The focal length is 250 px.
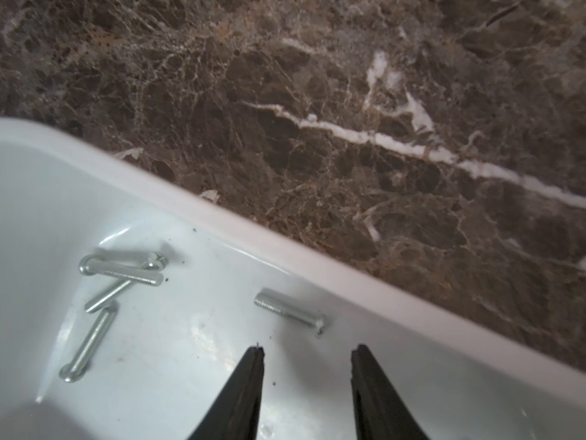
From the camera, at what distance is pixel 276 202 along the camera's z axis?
0.395ft

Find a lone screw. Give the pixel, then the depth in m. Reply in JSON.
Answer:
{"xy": [291, 311], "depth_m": 0.113}

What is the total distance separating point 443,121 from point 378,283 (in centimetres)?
7.7

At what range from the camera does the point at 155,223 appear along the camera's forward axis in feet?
0.398

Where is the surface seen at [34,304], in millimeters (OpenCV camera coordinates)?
(-112, 34, 112)

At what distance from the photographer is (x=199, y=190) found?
12.5 cm

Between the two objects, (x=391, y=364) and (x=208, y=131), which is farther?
(x=208, y=131)

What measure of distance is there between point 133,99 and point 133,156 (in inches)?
1.13

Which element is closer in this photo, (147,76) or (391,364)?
(391,364)

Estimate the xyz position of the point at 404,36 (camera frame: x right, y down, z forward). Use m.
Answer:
(0.054, -0.083, 0.119)

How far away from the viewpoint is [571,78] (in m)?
0.109

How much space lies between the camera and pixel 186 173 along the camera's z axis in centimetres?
12.6

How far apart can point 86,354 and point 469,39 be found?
23.0 cm

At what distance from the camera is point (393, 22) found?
12.0 cm

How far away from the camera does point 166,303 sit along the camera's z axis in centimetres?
12.0

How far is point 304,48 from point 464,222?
0.110m

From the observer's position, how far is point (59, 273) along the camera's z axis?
115 mm
